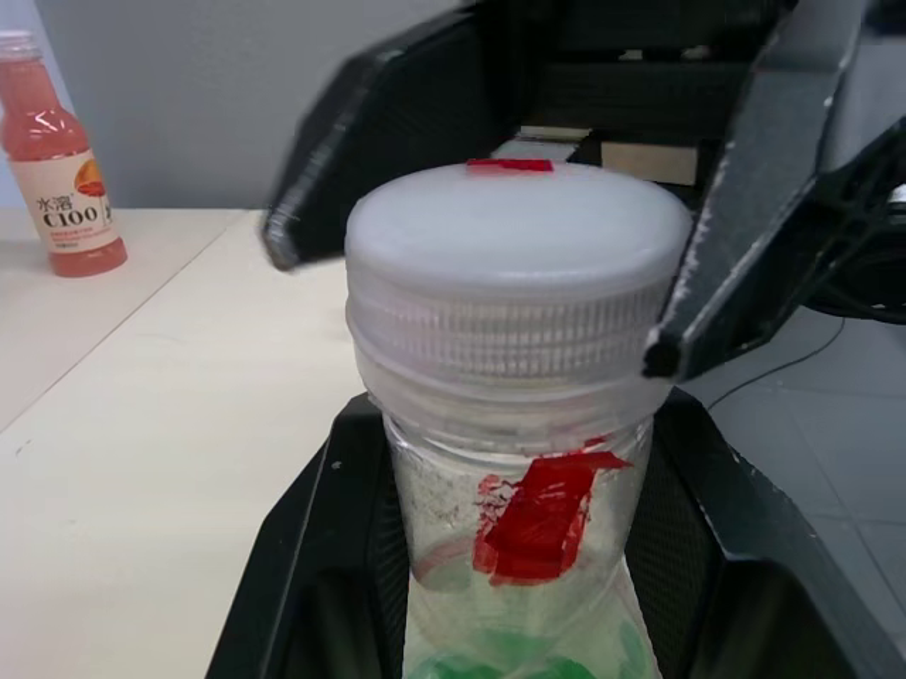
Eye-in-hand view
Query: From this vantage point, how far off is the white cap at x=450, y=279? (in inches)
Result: 2.0 inches.
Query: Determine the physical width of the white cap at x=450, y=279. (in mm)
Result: 32 millimetres.
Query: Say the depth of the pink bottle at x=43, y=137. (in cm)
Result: 46.1 centimetres.
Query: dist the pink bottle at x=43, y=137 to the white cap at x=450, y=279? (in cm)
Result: 55.7 centimetres.
